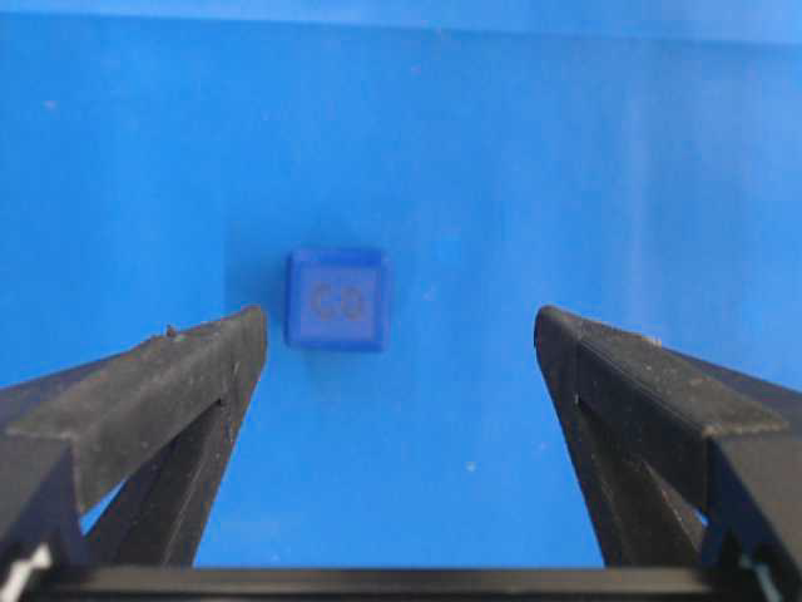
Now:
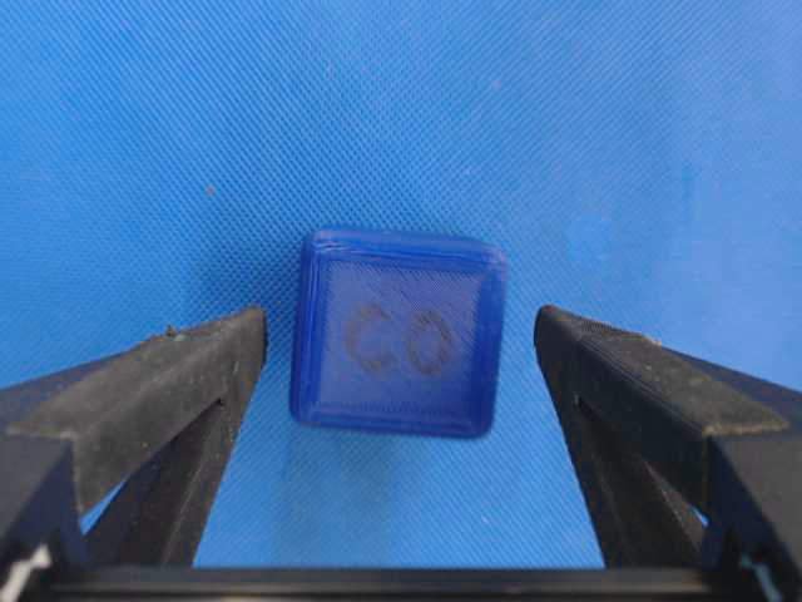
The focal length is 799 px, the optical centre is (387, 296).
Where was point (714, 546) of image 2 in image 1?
on the gripper
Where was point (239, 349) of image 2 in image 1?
on the gripper
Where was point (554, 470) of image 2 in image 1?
[427, 396]
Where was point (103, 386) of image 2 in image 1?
on the gripper
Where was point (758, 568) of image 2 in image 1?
on the gripper
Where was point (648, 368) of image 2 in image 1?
on the gripper
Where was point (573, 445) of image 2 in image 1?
on the gripper
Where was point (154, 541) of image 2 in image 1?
on the gripper
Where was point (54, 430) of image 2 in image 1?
on the gripper
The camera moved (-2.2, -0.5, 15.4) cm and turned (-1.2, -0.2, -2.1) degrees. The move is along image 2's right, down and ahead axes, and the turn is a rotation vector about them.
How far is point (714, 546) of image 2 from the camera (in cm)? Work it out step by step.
In image 1: it moves with the camera, so can't triangulate
Depth by eye ≈ 8.9 cm
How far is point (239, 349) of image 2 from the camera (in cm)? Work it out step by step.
In image 1: it moves with the camera, so can't triangulate
Depth by eye ≈ 14.7 cm
